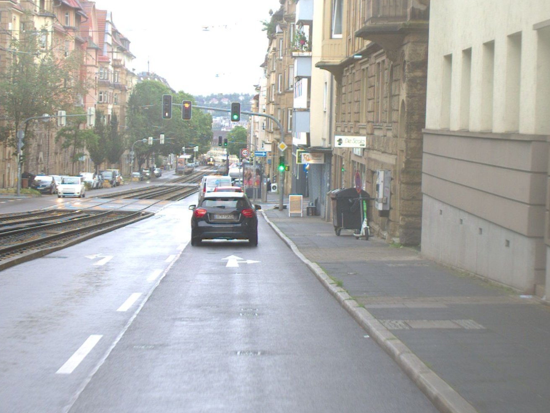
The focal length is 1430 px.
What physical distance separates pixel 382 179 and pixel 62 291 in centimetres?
2401

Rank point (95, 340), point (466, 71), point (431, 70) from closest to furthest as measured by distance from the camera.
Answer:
point (95, 340) → point (466, 71) → point (431, 70)

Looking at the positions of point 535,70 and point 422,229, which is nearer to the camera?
point 535,70

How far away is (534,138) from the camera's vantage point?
1948 cm

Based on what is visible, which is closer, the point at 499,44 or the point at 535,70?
the point at 535,70

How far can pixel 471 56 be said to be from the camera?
84.0 feet

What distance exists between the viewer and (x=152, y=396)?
1071cm

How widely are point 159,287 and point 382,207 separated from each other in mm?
22401

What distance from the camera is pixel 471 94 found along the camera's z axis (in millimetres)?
25471

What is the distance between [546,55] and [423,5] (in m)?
16.1

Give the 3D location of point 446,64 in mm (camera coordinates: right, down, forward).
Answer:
(3472, -2871, 29266)

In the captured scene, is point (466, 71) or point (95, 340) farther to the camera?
point (466, 71)

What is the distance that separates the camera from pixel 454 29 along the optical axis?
27.9 meters

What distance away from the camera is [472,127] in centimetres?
2536

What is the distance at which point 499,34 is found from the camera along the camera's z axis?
22769 mm

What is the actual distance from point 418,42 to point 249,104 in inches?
1713

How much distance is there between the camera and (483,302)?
1836cm

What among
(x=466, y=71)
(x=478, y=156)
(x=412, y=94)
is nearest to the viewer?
(x=478, y=156)

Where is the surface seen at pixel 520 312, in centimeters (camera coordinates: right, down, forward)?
(288, 124, 1700)

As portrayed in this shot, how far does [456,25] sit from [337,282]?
7.42 meters

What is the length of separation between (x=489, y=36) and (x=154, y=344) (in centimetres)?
1160

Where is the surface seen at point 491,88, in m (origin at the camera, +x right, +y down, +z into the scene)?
(3.52, -1.90, 23.47)

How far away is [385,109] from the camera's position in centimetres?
4386
